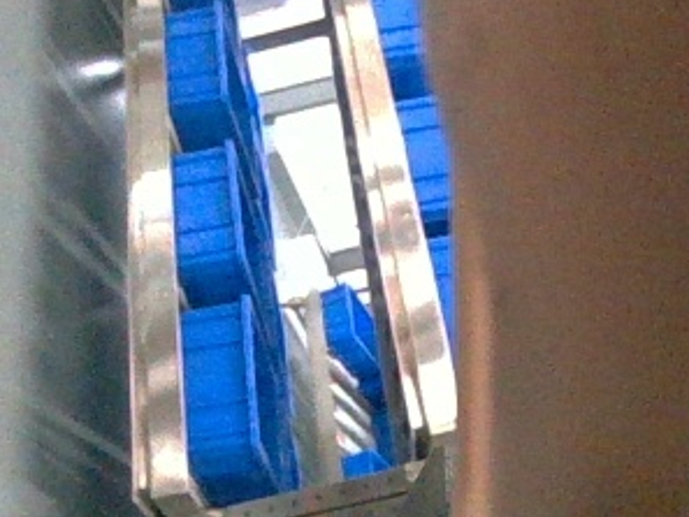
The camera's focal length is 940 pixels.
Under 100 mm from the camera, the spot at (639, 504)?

yes

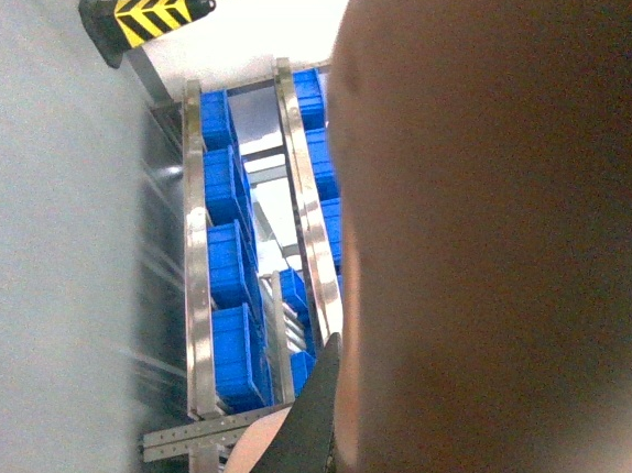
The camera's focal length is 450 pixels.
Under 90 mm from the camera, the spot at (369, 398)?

yes

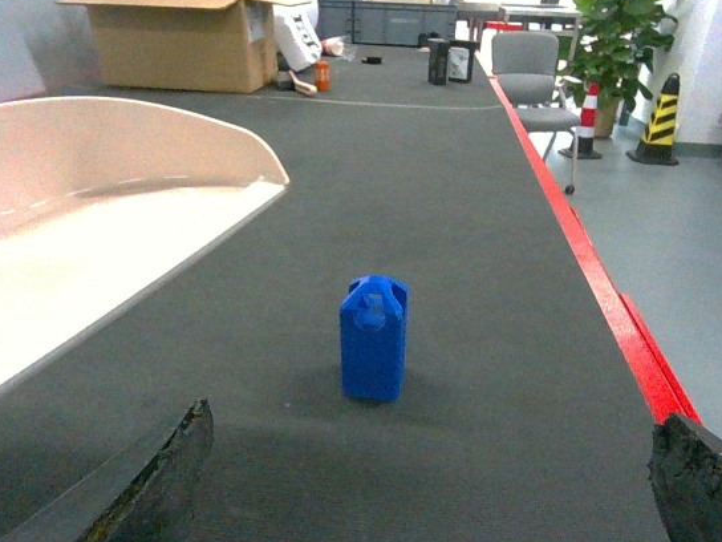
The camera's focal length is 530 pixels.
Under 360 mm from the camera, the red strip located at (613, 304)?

no

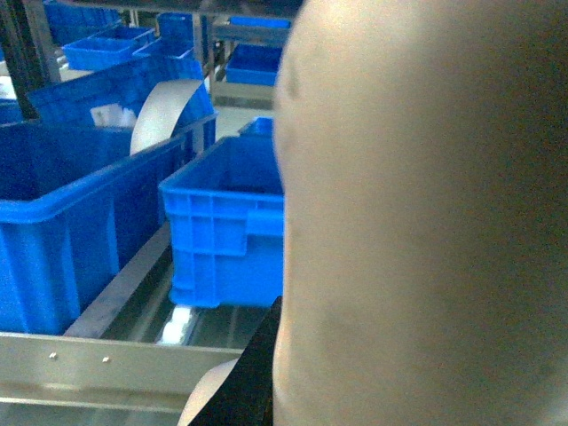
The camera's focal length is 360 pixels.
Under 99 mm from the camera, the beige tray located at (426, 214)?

yes

